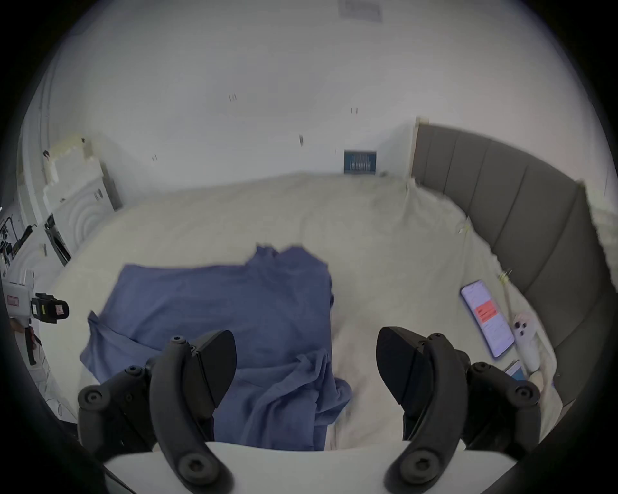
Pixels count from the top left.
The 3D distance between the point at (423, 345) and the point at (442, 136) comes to 79.1 centimeters.
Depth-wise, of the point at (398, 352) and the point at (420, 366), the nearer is the point at (420, 366).
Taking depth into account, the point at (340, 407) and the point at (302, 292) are 18.0 centimeters apart.
